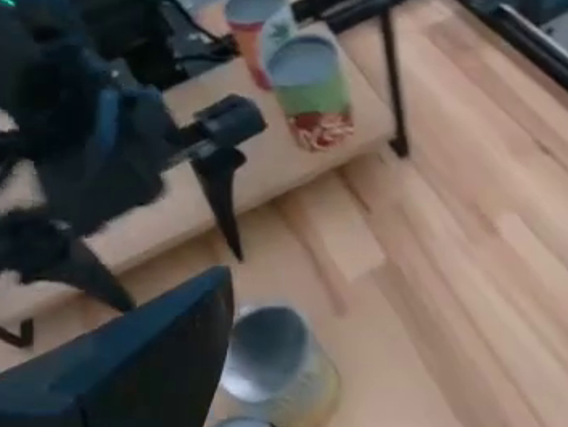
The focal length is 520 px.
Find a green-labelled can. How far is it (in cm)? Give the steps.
Position in the image: (306, 73)
Edge pixels: (295, 38), (331, 146)
Apparent span = sqrt((331 - 295)^2 + (146 - 38)^2) = 114 px
Real span ≈ 10.0 cm
Depth = focal length * real span / apparent span = 520 * 10.0 / 114 = 45.6 cm
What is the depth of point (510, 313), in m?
0.418
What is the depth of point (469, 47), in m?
0.602
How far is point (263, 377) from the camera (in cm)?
32.5
